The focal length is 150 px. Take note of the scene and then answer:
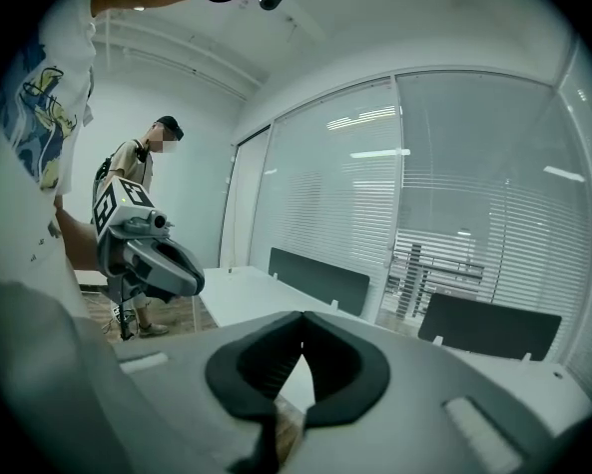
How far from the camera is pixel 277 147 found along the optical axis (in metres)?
1.40

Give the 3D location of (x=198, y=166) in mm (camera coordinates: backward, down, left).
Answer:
(-1915, -1047, 1469)

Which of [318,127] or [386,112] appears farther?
[318,127]

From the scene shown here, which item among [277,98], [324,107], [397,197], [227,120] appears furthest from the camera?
[227,120]

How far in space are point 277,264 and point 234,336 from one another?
1.16 metres

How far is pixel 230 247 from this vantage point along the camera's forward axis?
6.368ft

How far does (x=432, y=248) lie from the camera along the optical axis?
548mm

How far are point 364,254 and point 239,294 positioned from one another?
2.511 ft

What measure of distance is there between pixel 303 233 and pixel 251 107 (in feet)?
8.19

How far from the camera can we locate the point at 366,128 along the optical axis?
796mm

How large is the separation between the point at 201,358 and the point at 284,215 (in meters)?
1.22

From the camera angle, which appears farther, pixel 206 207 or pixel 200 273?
pixel 206 207

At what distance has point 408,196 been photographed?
2.108 feet

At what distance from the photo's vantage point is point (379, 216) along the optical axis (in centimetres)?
73.6

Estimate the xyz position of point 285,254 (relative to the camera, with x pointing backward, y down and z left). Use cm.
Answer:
(-115.0, 13.5, 8.5)

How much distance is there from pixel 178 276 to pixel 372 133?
1121 millimetres

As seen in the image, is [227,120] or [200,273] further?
[227,120]

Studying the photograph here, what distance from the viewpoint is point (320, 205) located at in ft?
3.27

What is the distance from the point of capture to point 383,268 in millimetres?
696

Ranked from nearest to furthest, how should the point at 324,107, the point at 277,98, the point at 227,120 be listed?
1. the point at 324,107
2. the point at 277,98
3. the point at 227,120

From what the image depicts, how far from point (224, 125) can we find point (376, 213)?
9.023ft

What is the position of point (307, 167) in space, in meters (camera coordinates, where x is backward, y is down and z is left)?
(-1.101, -0.540, -0.090)

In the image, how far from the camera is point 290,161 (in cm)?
124.6
